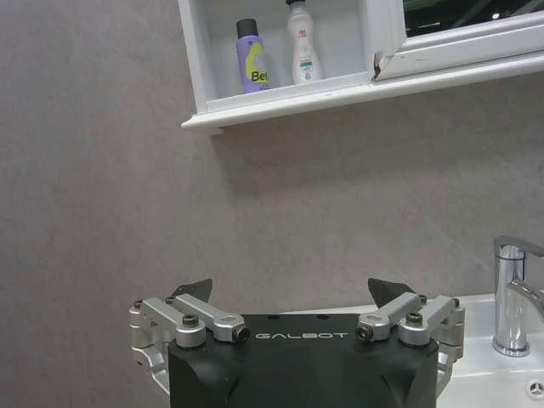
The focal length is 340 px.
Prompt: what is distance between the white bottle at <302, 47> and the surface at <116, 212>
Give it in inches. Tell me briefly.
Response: I'd say 19.0 inches.

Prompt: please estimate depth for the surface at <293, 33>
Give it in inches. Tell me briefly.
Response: Close to 21.2 inches.

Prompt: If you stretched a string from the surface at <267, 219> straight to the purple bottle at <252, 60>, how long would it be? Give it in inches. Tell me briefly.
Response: I'd say 11.1 inches.

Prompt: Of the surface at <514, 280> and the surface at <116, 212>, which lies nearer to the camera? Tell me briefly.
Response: The surface at <514, 280> is nearer the lens.

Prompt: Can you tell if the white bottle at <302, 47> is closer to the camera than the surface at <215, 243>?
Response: Yes

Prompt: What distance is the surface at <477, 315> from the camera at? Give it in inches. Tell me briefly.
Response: Roughly 23.1 inches from the viewpoint.

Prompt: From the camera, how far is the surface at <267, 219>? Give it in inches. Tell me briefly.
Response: Estimated at 25.3 inches.

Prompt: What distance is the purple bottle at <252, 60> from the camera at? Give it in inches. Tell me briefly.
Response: Roughly 20.9 inches from the viewpoint.

